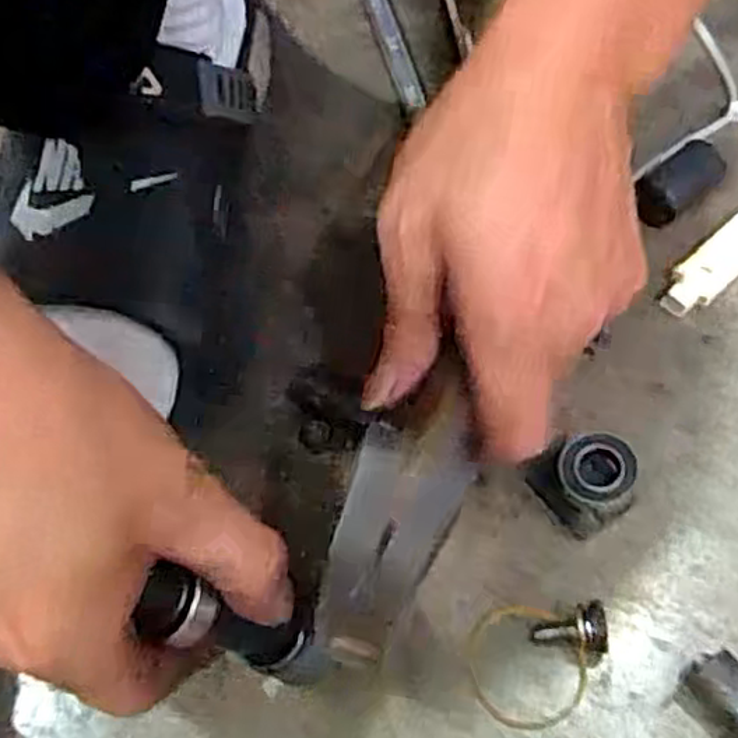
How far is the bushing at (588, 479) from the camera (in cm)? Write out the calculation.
Edges: (547, 511), (628, 445)
Real size ≈ 4.2 cm
Size in the image = √((628 - 547)² + (511 - 445)²) = 104 px
Focal length ≈ 900 px
Depth = focal length · real size / size in the image = 900 · 4.2 / 104 = 36.3 cm
